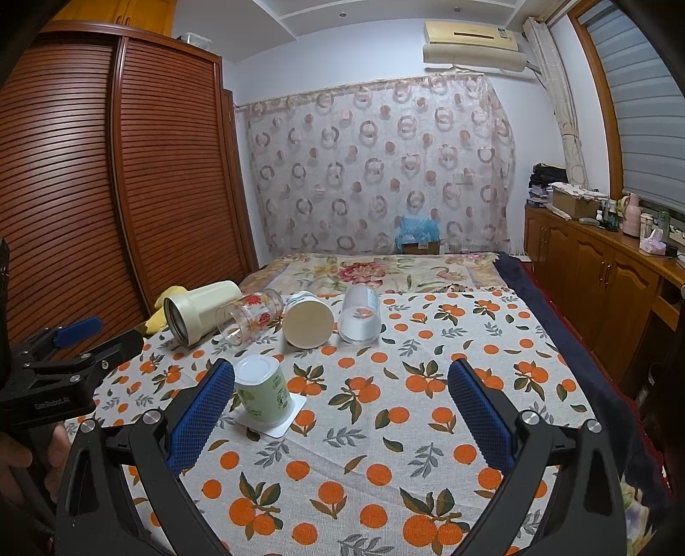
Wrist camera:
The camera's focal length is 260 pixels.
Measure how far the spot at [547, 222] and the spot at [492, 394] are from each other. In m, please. approximately 2.082 m
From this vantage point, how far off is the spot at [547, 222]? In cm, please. approximately 146.0 cm
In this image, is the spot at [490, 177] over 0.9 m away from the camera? yes
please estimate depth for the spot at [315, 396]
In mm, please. approximately 275 mm
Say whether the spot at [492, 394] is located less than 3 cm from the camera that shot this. no
